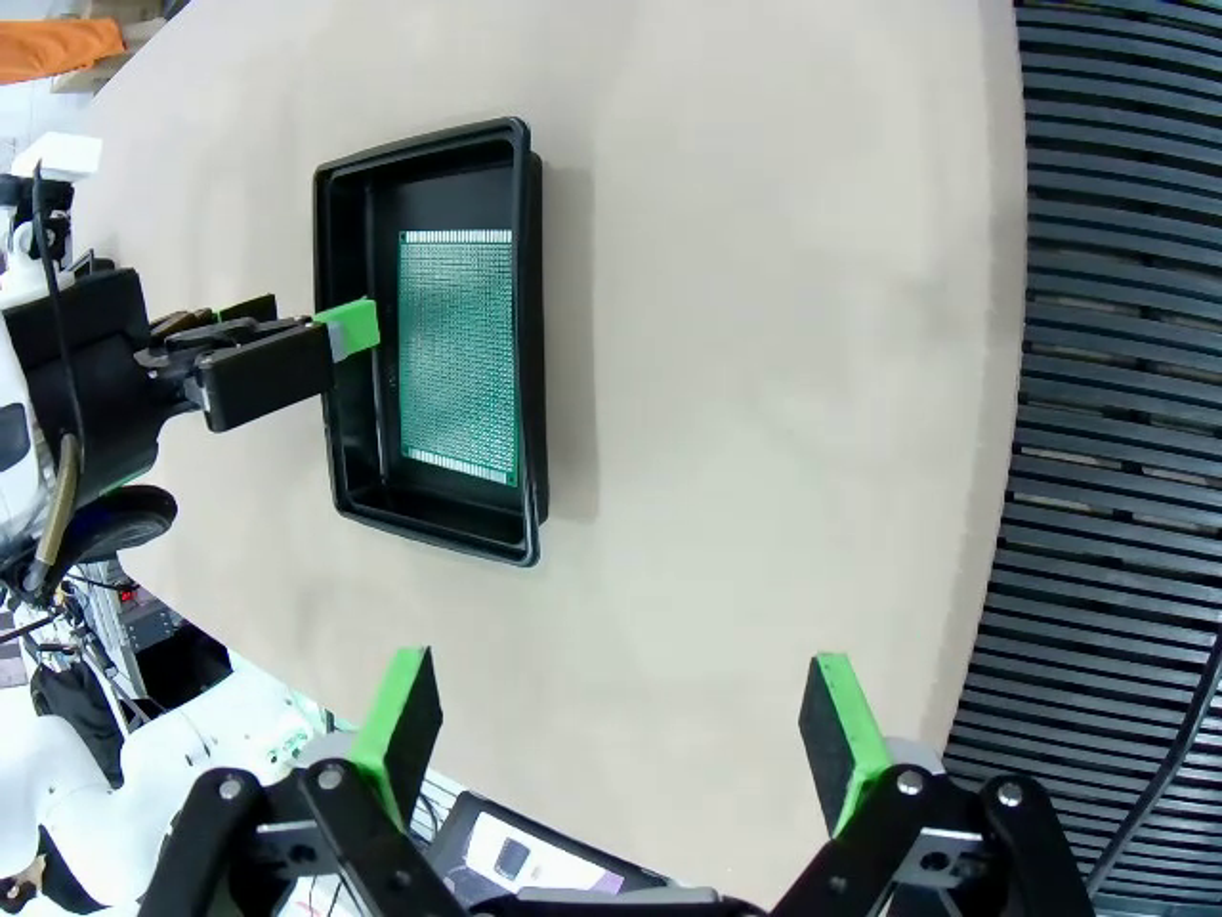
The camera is 243 mm above the table.
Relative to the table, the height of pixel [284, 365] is 95 mm.
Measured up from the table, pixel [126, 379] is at 151 mm.
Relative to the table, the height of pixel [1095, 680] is 20 mm.
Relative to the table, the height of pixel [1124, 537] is 20 mm.
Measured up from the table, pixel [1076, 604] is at 17 mm.
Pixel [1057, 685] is 17 mm above the table.
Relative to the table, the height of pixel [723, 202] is 0 mm.
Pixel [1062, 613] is 19 mm above the table.
